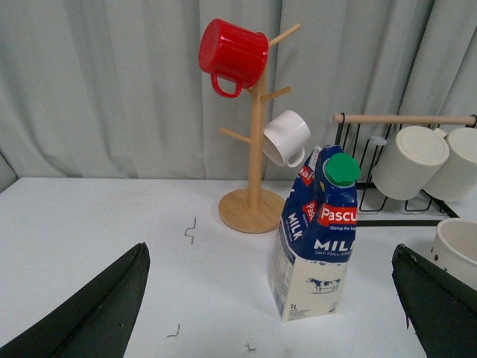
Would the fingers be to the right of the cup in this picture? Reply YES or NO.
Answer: NO
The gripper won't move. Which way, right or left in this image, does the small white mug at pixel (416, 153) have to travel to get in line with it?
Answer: Left
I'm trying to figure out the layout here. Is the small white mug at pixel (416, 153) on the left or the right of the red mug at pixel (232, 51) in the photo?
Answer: Right
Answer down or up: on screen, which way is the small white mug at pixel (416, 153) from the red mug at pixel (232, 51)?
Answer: Down
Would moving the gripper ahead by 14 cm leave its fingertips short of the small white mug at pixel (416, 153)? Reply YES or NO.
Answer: YES
